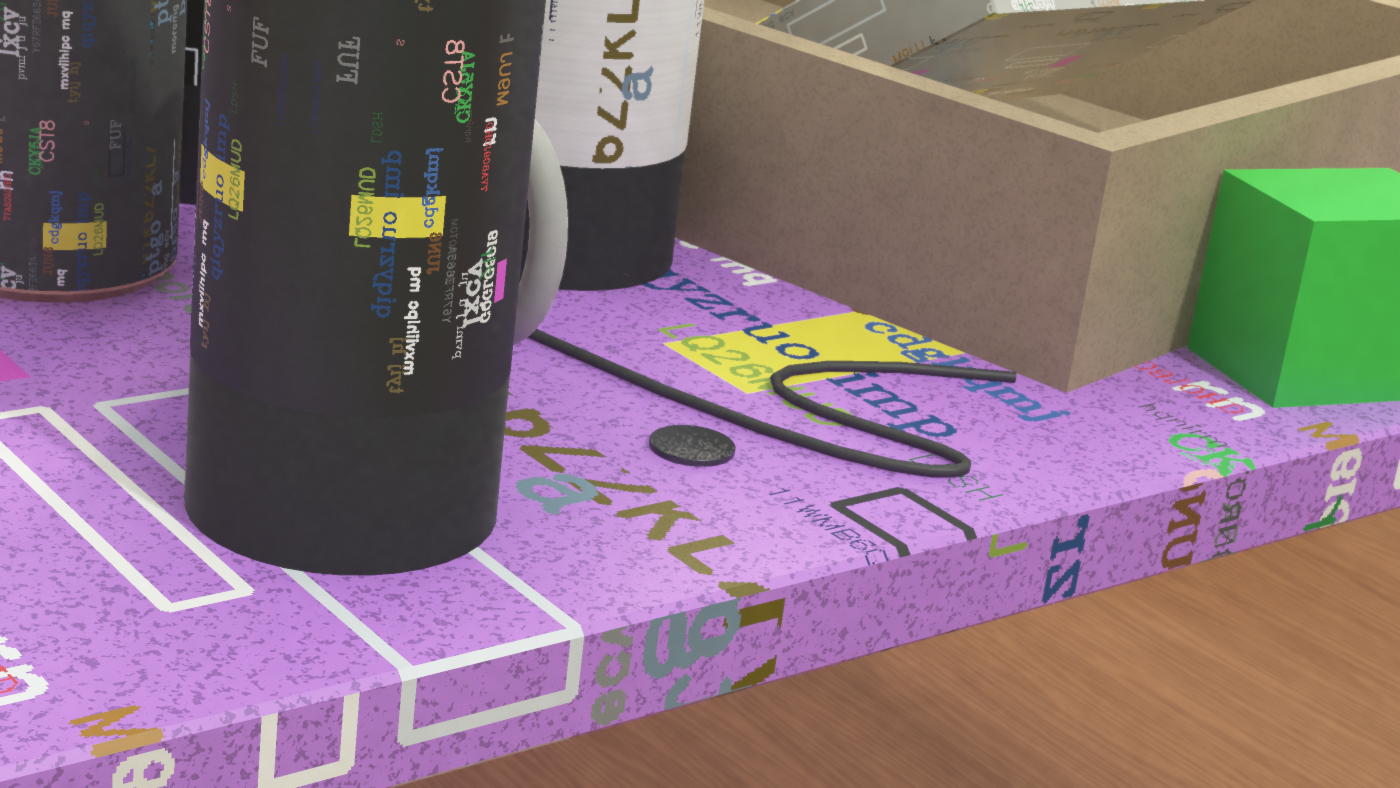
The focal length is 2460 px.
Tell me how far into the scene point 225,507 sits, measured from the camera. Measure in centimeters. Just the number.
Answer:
57.1
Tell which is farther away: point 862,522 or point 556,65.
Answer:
point 556,65
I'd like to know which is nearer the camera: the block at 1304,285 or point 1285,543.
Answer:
block at 1304,285
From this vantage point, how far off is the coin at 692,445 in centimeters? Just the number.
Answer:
65.7
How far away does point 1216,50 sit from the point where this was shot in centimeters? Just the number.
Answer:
99.5
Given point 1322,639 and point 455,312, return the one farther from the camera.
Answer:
point 1322,639
